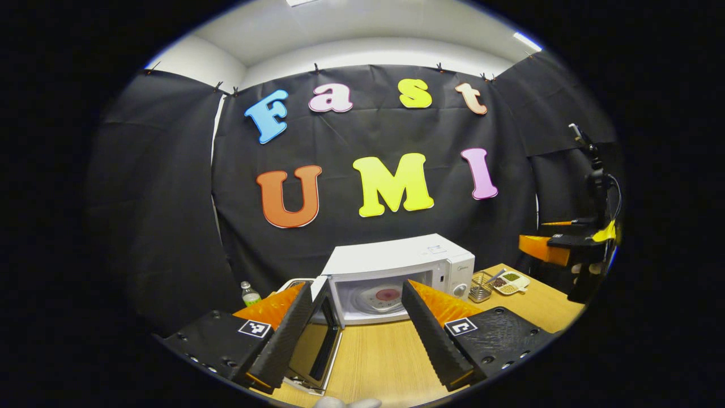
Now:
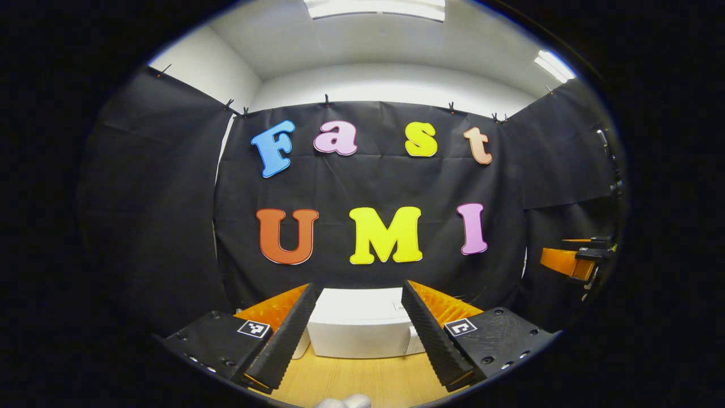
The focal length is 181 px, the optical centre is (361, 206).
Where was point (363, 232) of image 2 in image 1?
[369, 182]
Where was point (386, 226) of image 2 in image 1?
[392, 174]
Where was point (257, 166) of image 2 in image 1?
[254, 134]
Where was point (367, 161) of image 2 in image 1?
[364, 115]
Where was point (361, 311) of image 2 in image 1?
[382, 257]
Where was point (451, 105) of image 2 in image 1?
[439, 65]
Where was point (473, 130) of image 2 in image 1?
[464, 85]
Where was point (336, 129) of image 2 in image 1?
[330, 91]
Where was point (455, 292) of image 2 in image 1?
[471, 242]
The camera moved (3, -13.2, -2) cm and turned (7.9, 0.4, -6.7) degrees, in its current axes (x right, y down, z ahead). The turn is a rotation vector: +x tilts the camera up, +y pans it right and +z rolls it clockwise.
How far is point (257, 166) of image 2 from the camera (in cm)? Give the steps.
Same point in image 1: (254, 134)
Lens distortion: too large to triangulate
Depth ≈ 79.3 cm
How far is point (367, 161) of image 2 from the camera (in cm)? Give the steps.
Same point in image 1: (364, 115)
Lens distortion: too large to triangulate
Depth ≈ 83.7 cm
